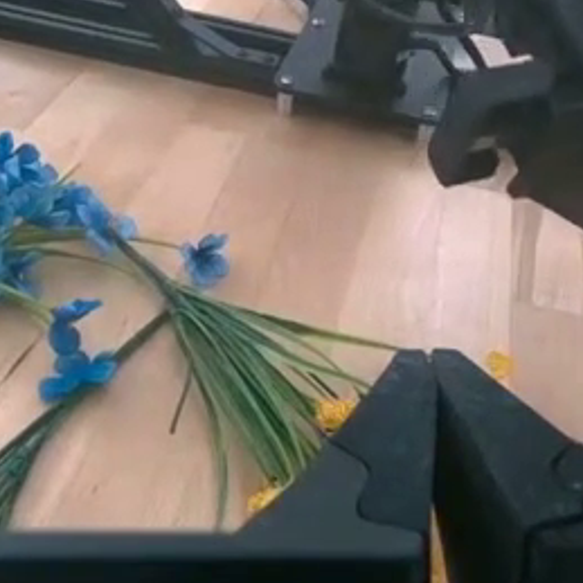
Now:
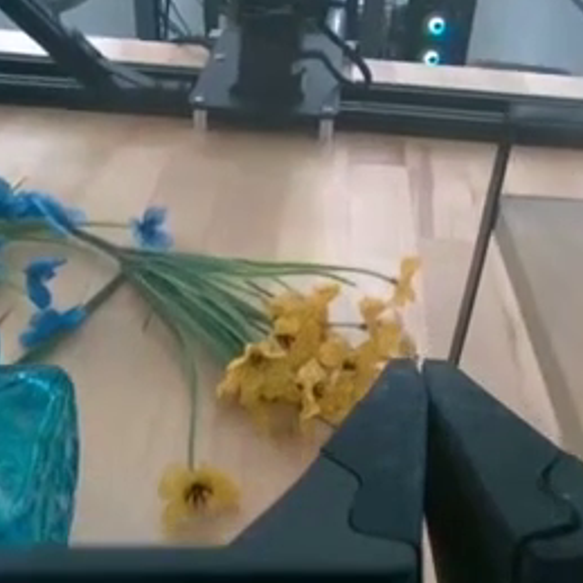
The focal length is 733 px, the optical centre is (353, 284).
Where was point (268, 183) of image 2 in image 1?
[351, 197]
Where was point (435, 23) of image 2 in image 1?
out of view
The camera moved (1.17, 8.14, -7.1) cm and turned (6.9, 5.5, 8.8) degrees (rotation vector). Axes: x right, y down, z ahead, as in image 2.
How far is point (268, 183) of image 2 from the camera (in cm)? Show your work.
Match in image 1: (351, 197)
Lens distortion: small
Without the rotation = (351, 197) rotated by (-6.9, -5.5, -8.8) degrees = (274, 292)
Shift in y = 292 - 183 = 109 px
Pixels from centre = 292 - 284 = 8 px
Depth = (focal length * move down - pixels from centre * move ahead) / shift = (733 * 8.14 - 8 * (-7.1)) / 109 = (5966.62 - (-56.8)) / 109 = 6023.42 / 109 = 55.3 cm
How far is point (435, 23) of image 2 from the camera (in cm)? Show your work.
Match in image 1: out of view, so can't triangulate
Depth by eye ~ 257.2 cm
